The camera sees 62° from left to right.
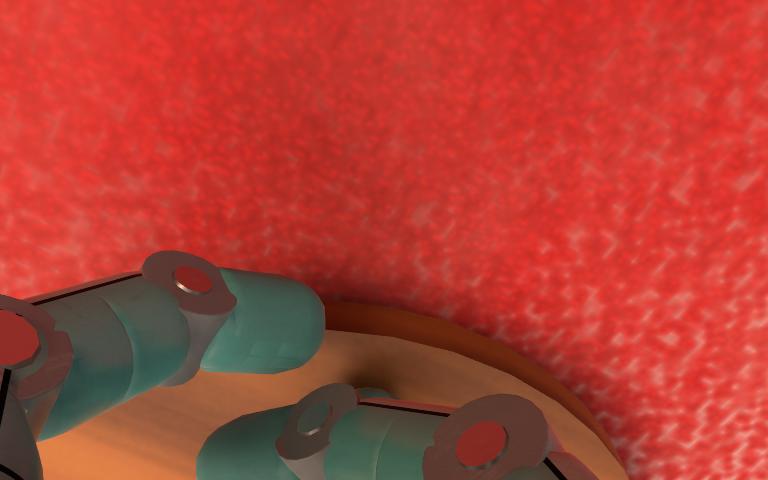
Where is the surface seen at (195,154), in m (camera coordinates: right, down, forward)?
(-0.040, -0.018, 0.137)

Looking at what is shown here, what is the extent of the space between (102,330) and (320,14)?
7.3cm

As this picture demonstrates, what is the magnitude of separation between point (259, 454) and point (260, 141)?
0.211 ft

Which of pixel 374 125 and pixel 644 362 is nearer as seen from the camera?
pixel 374 125

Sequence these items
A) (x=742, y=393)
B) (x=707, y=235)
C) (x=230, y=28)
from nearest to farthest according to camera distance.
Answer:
(x=230, y=28) → (x=707, y=235) → (x=742, y=393)

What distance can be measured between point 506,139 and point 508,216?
0.02 m

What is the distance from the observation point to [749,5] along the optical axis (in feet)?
0.41

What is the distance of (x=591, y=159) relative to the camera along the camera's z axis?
139 mm

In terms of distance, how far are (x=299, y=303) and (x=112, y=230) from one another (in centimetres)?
5.7

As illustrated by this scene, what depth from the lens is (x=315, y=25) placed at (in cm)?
12.5

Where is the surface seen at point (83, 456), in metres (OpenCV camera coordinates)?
(-0.074, 0.054, 0.159)

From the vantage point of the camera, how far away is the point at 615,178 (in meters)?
0.14

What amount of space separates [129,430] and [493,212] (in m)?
0.10

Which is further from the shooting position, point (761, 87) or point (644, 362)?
point (644, 362)

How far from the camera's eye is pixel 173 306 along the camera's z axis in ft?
0.31

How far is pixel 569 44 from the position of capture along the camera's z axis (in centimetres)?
12.8

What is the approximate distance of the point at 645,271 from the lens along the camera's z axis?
0.15m

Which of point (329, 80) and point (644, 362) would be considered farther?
point (644, 362)

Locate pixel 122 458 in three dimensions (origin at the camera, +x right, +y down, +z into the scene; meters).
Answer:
(-0.065, 0.054, 0.159)

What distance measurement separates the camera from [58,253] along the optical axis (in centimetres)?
14.8

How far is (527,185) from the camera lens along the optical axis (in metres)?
0.14

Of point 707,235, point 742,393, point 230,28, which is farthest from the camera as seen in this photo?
point 742,393

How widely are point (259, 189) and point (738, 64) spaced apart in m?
0.10
